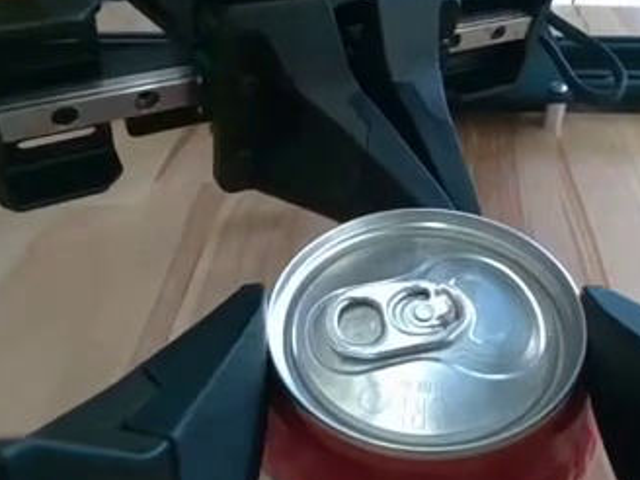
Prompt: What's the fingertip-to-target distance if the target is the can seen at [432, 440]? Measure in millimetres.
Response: about 28 mm

